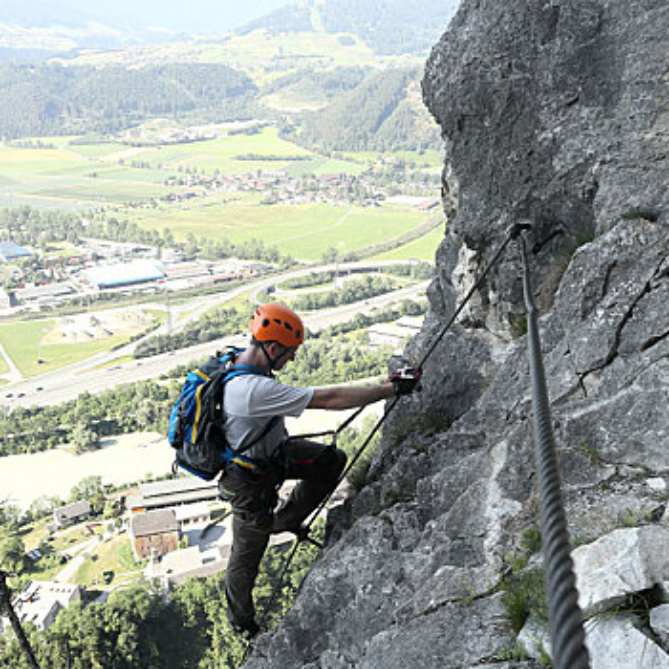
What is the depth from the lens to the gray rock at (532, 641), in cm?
375.7
